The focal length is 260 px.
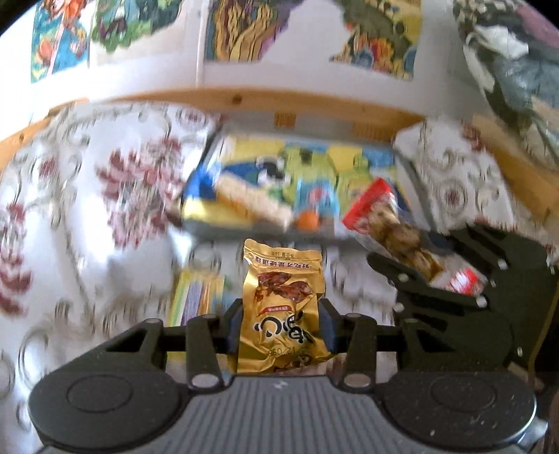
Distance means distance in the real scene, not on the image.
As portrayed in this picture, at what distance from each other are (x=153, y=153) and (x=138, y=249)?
161mm

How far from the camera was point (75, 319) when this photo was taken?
0.207 meters

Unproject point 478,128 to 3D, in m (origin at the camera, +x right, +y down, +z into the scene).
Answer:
(0.586, -0.338, 0.547)

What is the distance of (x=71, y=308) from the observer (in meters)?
0.210

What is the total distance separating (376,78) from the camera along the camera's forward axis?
1.770ft

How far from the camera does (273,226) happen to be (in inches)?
12.54

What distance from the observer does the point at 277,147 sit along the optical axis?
18.88 inches

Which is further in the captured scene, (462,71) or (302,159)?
(462,71)

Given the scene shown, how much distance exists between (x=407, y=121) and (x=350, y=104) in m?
0.162

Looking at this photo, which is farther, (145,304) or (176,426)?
(145,304)

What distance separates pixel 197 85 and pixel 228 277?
1.573ft

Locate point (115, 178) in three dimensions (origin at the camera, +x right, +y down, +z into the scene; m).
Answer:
(-0.231, -0.089, 0.300)

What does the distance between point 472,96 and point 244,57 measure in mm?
697

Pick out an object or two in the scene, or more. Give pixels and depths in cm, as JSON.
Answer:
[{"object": "flowered tablecloth", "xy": [105, 175], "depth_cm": 29.0}, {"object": "pale bar-shaped snack", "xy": [252, 203], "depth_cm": 33.4}, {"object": "gold snack packet", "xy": [285, 307], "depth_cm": 14.4}, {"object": "tray", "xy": [245, 227], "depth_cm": 32.0}]

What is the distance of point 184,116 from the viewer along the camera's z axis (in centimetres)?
40.6

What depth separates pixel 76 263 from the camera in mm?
212

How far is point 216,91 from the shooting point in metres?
0.470
